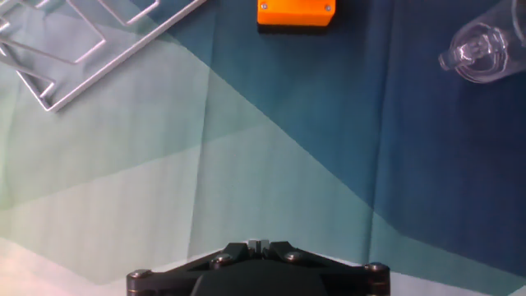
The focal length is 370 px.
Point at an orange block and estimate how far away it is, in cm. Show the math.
Location: (306, 16)
Endpoints: (257, 13), (334, 13)
Size in the image = 334 - 257 = 77 px
Real size ≈ 7.8 cm
Depth = focal length × real size / size in the image = 370 × 7.8 / 77 = 37.5 cm
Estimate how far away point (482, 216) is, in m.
0.44
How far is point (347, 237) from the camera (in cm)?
43.2
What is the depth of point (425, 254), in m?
0.43
